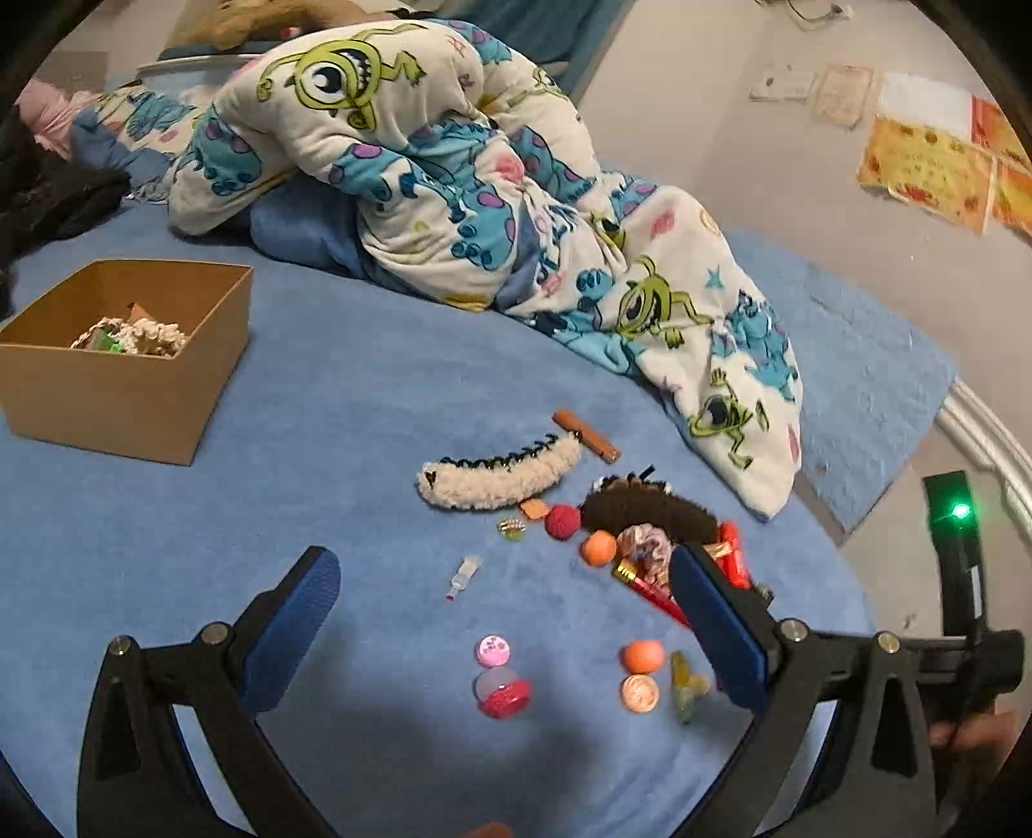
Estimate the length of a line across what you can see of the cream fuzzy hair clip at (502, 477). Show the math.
Physical size ≈ 3.6 cm
Opposite edges: (497, 456), (509, 507)
Apparent size = √((509 - 497)² + (507 - 456)²) = 52 px
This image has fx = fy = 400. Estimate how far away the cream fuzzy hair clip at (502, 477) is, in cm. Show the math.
Distance from the camera = focal length · physical size / apparent size = 400 · 3.6 / 52 = 27.7 cm
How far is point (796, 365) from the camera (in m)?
0.640
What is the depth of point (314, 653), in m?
0.149
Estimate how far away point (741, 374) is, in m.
0.509
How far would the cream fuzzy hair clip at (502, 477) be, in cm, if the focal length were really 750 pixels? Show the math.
Distance from the camera = focal length · physical size / apparent size = 750 · 3.6 / 52 = 51.9 cm
